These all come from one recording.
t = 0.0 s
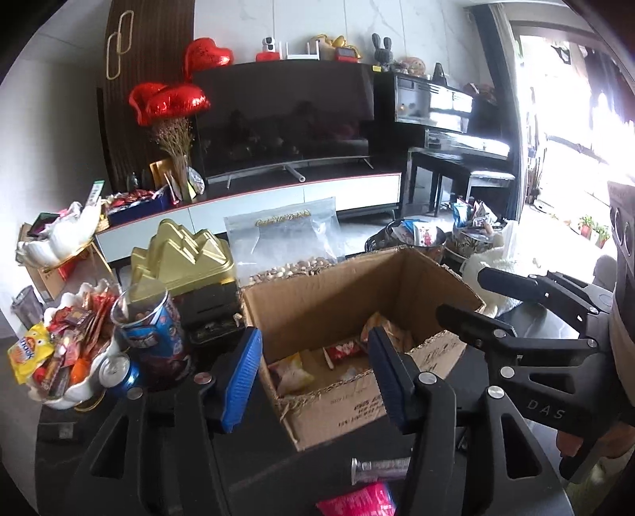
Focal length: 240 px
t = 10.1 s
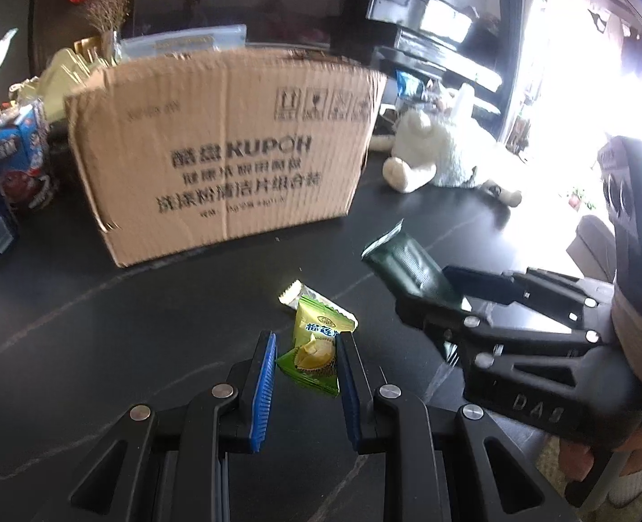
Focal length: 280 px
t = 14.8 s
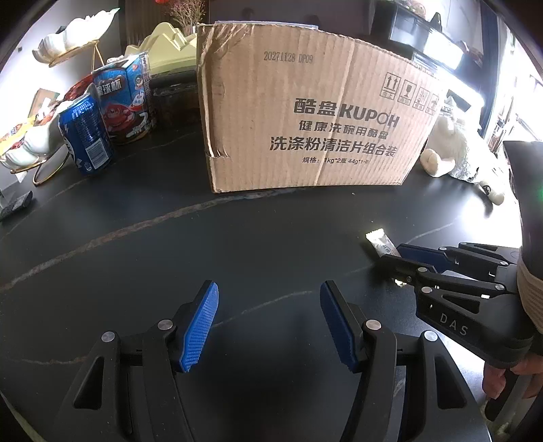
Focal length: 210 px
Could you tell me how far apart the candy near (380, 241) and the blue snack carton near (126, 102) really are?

36.5 centimeters

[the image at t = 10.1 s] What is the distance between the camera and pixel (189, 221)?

19.7 centimeters

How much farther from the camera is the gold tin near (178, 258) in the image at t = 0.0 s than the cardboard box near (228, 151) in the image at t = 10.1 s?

18.3 centimeters

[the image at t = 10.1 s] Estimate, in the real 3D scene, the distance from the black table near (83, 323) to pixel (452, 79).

208.6 centimeters

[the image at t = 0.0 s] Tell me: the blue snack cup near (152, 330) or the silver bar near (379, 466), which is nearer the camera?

The silver bar

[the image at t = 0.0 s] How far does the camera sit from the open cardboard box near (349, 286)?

31.9 centimeters

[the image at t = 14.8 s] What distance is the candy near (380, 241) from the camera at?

17.2 centimeters

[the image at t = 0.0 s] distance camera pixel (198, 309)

33.3 centimeters

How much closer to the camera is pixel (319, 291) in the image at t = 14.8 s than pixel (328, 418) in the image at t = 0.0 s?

4.2 centimeters

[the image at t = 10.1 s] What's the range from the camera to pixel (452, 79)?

141.3 centimeters

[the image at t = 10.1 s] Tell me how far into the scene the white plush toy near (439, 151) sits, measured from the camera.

35.7 centimeters

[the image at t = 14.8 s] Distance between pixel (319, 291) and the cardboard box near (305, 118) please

13.3 centimeters

